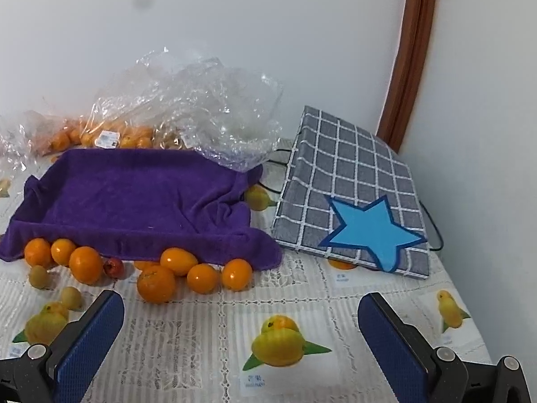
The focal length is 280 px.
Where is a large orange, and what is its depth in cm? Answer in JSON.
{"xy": [84, 264], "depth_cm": 25.9}
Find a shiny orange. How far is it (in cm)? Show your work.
Location: (236, 273)
Edges: (231, 289), (241, 259)
Size in pixels = sqrt((241 - 231)^2 + (289 - 259)^2) = 32 px
Actual size ≈ 3.5 cm
Depth = focal length * actual size / size in pixels = 280 * 3.5 / 32 = 30.6 cm
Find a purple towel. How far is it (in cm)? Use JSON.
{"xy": [129, 205], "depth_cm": 38.5}
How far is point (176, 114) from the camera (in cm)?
50.2
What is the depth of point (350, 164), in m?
0.459
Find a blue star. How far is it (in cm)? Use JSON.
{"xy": [371, 229], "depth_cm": 36.9}
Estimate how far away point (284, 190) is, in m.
0.420
